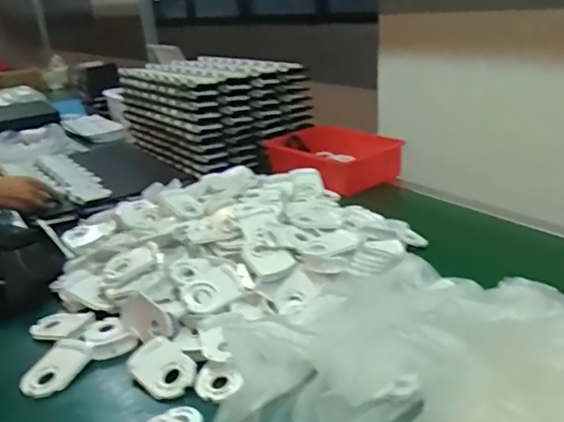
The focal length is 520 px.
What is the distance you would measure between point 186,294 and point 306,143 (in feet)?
2.407

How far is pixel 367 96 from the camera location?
1.595 meters

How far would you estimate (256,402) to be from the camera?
53.9 centimetres

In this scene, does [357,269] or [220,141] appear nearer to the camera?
[357,269]

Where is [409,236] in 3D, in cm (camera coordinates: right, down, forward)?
(22.1, 4.3, 90.1)

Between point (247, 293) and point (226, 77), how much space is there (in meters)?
0.719

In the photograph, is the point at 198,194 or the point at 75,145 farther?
the point at 75,145

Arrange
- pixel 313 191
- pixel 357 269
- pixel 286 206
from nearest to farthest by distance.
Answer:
pixel 357 269, pixel 286 206, pixel 313 191

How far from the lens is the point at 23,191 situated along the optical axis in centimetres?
101.5

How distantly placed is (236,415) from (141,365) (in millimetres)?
150

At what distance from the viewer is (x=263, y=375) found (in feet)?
1.845

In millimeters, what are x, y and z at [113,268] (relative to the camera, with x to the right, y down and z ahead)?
(-252, 86, 779)

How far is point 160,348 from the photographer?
642mm

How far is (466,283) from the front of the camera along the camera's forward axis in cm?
64.1

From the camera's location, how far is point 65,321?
0.733 metres

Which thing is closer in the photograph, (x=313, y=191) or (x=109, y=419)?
(x=109, y=419)

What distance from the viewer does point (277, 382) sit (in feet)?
1.795

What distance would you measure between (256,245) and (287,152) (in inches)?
22.44

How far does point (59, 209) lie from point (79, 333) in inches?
18.87

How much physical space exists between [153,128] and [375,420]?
1.129 metres

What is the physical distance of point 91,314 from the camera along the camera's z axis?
73.9cm

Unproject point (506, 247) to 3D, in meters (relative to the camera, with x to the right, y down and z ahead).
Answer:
(0.440, 0.072, 1.023)

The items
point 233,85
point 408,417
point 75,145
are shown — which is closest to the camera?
point 408,417
